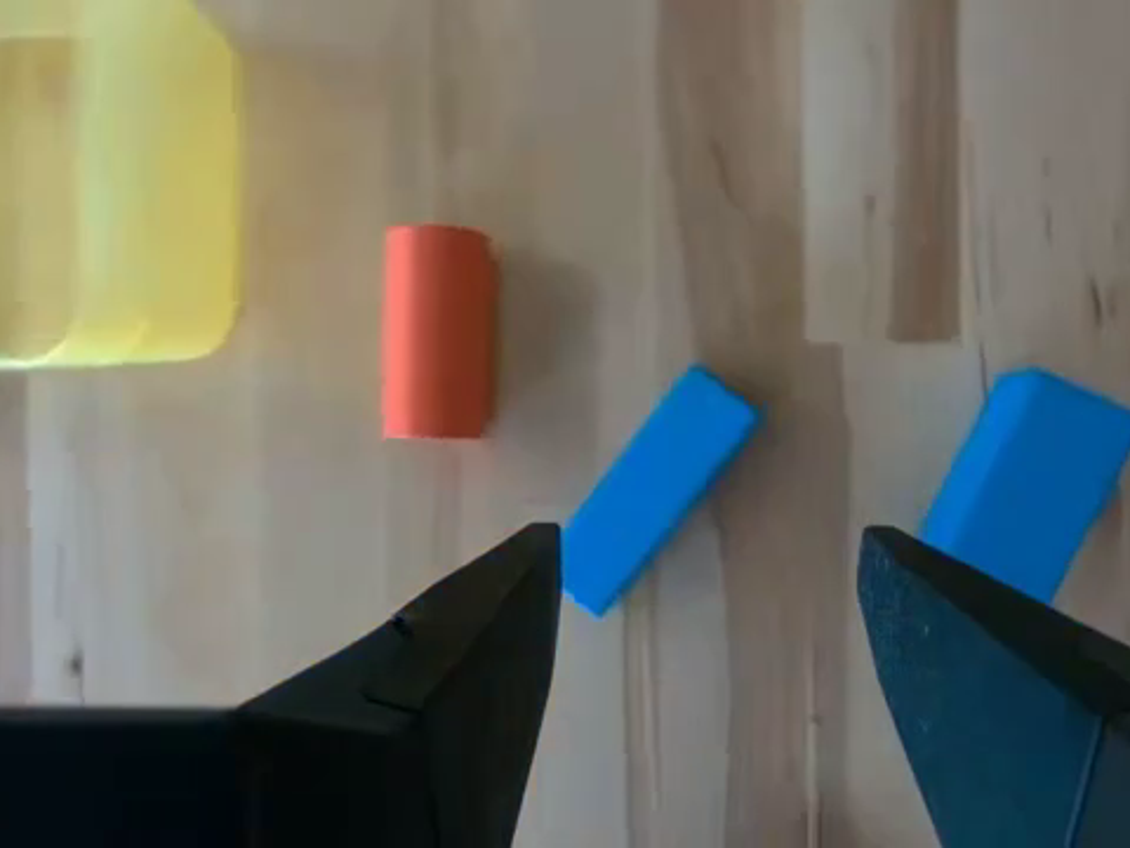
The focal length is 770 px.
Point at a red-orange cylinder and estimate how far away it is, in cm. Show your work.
Location: (443, 269)
Edge pixels: (436, 436), (443, 226)
Apparent size = √((443 − 436)² + (436 − 226)²) = 210 px
Physical size ≈ 5.8 cm
Distance = focal length × physical size ÷ apparent size = 770 × 5.8 ÷ 210 = 21.3 cm
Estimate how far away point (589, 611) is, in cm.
21.6
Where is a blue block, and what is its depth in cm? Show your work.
Location: (700, 425)
Edge pixels: (614, 464), (682, 518)
Apparent size = √((682 − 614)² + (518 − 464)²) = 87 px
Physical size ≈ 2.4 cm
Distance = focal length × physical size ÷ apparent size = 770 × 2.4 ÷ 87 = 21.2 cm
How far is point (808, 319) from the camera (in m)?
0.220
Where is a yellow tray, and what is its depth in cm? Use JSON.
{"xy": [67, 95], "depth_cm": 25.3}
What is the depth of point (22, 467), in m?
0.257
